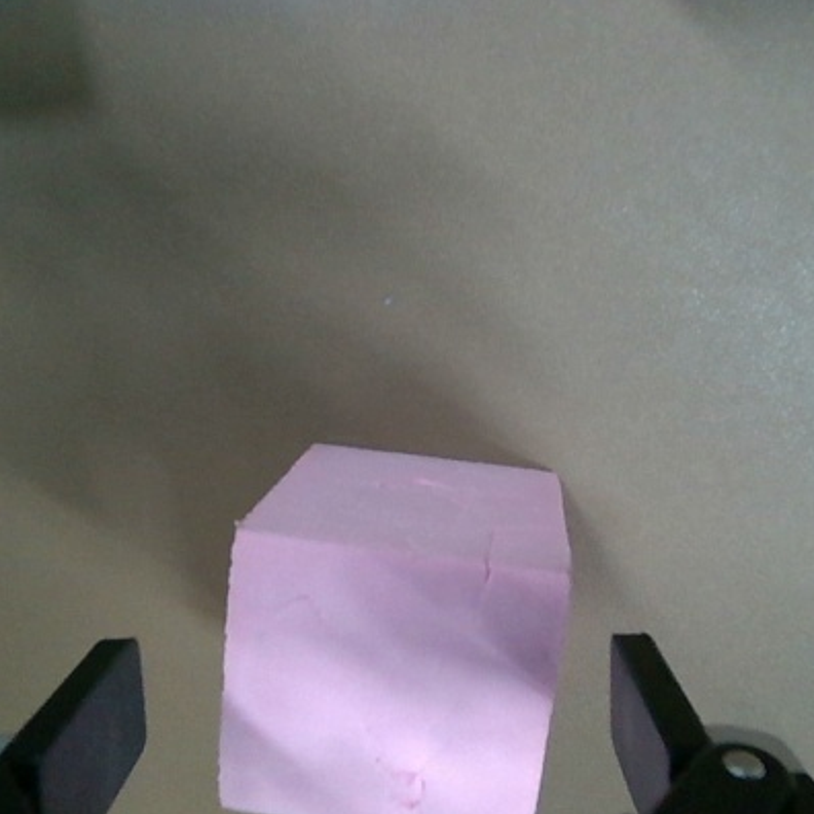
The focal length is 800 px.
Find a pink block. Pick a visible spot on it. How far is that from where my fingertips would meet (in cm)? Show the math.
Where the fingertips would meet: at (377, 646), depth ≈ 16.4 cm
Pink block: at (399, 584), depth ≈ 14.6 cm
Ahead = object depth - fingertip depth = 14.6 - 16.4 = -1.8 cm
Right of the fingertips ≈ 0.5 cm
Down from the fingertips ≈ -1.8 cm
Total distance = √(ahead² + right² + down²) = √((-1.8)² + 0.5² + (-1.8)²) = 2.6 cm
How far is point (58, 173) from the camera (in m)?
0.20
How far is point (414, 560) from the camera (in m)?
0.14
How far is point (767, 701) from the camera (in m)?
0.21
